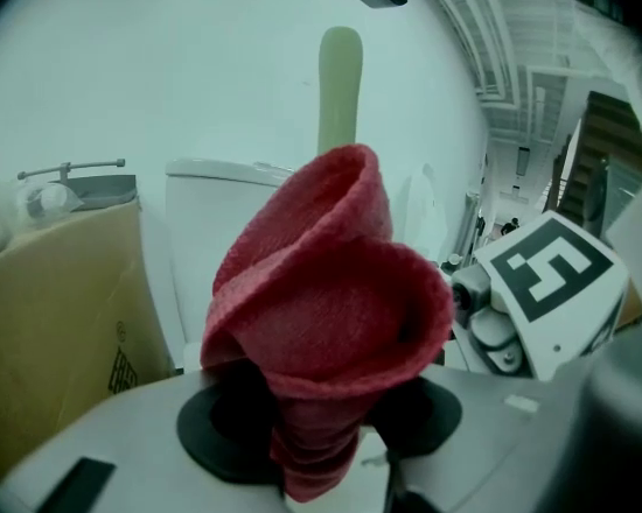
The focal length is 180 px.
Please tell me the depth of the surface at (313, 145) as seen from the camera.
Answer:
Approximately 0.519m.
What's the camera's distance to the surface at (406, 187)?
Answer:
Approximately 0.844m.
Tell me the distance between the surface at (313, 145) and the surface at (406, 187).
Answer:
Approximately 0.570m.
Find the depth of the surface at (398, 129).
Answer:
Approximately 0.695m.
Estimate depth: the surface at (209, 160).
Answer:
Approximately 0.209m.
Tell me the distance between the camera and the surface at (294, 389).
Answer:
Approximately 0.059m.
Of the two, the surface at (190, 188) and the surface at (320, 289), which is closest to the camera?
Answer:
The surface at (320, 289).
Give me the direct distance from the surface at (190, 188) to the surface at (294, 389).
Answer:
Approximately 0.275m.
